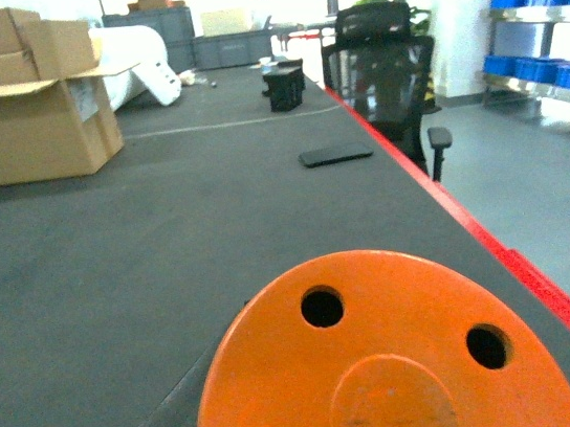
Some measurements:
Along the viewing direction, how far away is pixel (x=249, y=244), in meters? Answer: 0.707 m
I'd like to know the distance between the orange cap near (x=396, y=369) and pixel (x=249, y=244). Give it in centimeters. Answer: 63.7 cm
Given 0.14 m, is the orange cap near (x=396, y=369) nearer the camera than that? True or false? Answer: true
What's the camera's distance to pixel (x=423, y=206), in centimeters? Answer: 76.2 cm
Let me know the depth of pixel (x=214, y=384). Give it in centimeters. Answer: 7.2 cm
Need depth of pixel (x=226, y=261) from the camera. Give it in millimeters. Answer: 669 mm
